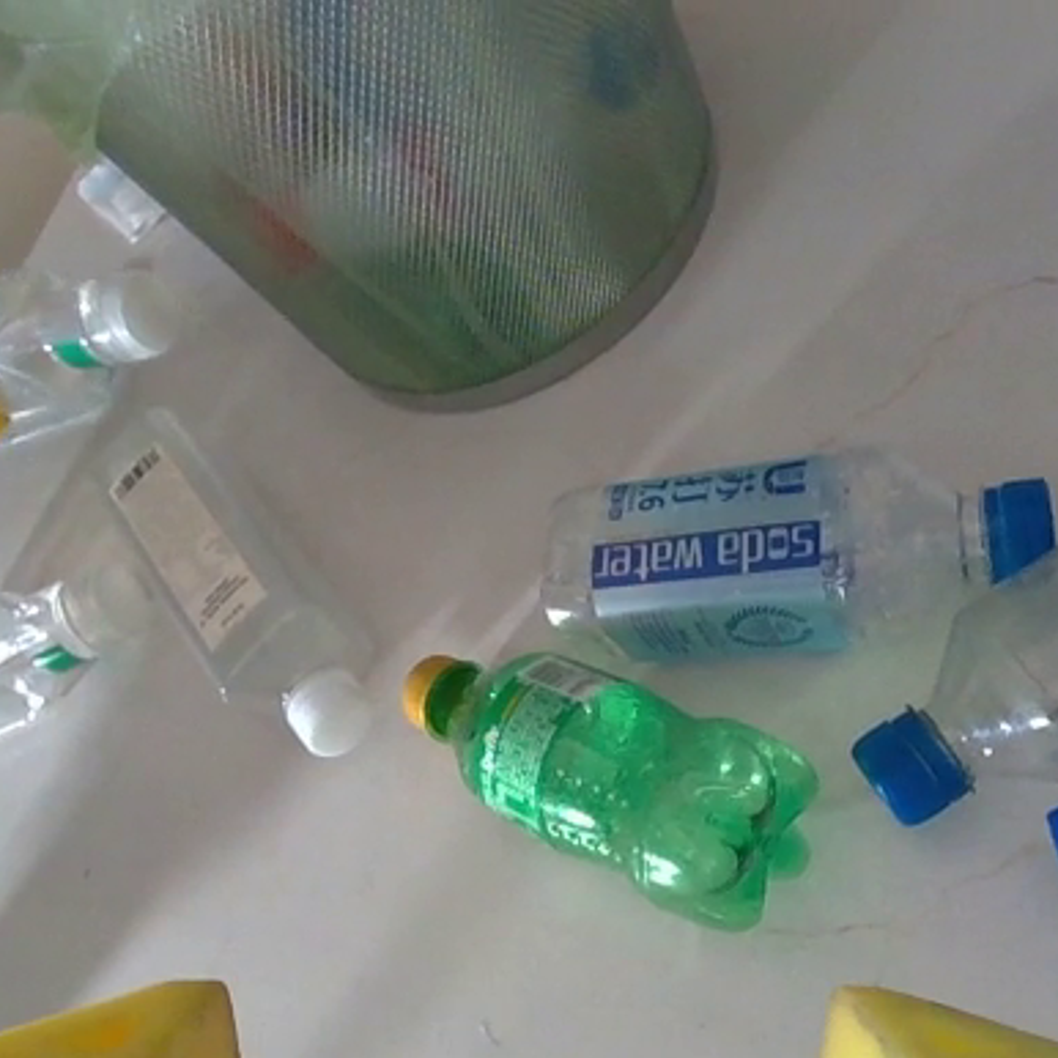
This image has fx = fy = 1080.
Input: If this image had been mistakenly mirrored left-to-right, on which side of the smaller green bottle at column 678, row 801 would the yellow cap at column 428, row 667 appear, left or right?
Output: right
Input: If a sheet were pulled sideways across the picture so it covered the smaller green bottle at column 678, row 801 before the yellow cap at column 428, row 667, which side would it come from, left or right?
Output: right
